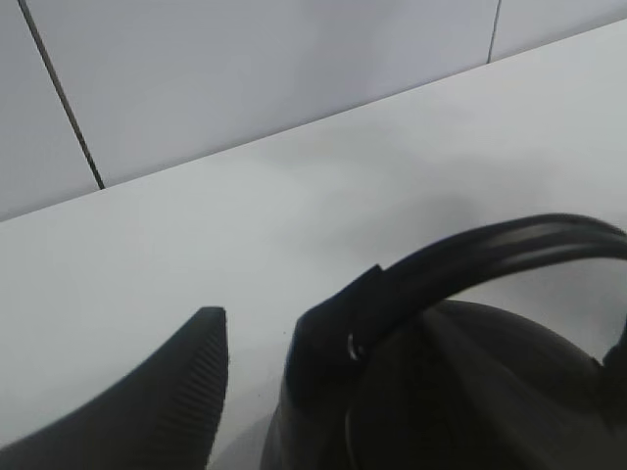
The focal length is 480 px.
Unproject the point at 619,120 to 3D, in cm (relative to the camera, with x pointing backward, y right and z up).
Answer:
(-41.4, 26.1, 7.9)

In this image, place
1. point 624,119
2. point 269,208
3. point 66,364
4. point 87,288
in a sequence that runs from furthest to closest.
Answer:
point 624,119, point 269,208, point 87,288, point 66,364

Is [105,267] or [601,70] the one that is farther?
[601,70]

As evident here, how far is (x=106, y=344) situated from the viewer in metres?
0.28

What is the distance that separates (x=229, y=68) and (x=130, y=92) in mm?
78

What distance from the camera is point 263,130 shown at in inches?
17.24

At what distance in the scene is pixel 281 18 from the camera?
382 millimetres

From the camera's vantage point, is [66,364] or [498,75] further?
[498,75]

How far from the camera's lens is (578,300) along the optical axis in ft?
0.91

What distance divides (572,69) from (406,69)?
0.17 m

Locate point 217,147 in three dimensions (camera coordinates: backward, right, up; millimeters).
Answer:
(-426, -82, 59)

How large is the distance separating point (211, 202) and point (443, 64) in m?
0.28

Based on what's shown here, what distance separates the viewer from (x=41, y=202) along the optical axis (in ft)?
1.24

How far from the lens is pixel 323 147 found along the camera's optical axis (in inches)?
16.41

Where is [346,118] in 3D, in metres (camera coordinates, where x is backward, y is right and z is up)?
(-0.451, 0.032, 0.089)

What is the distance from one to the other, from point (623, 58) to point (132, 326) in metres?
0.53

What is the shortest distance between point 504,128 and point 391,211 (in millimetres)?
147

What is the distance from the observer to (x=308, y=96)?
43.7cm

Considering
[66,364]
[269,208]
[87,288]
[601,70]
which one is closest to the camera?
[66,364]

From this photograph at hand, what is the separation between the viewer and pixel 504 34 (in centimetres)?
50.7

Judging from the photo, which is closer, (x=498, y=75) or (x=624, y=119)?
(x=624, y=119)

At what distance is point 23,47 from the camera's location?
31.3cm

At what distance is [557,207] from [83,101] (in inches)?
13.48
